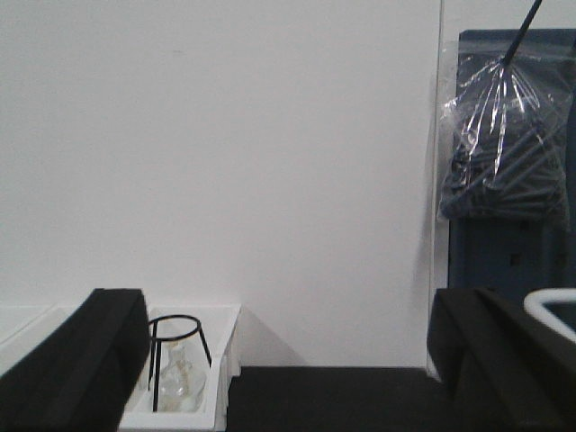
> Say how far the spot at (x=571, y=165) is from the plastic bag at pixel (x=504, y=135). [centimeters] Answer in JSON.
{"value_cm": 12.7}
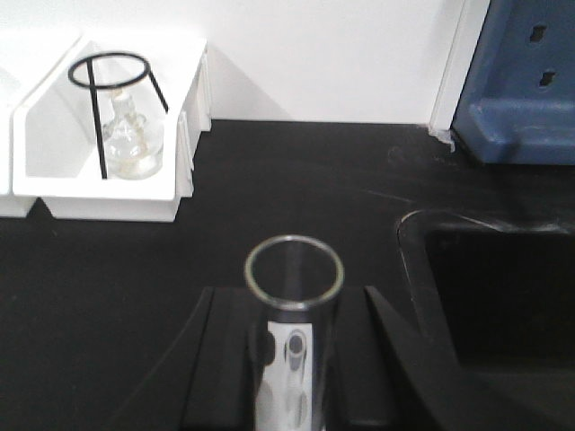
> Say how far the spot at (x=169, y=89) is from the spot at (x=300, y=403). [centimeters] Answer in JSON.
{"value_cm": 51.7}
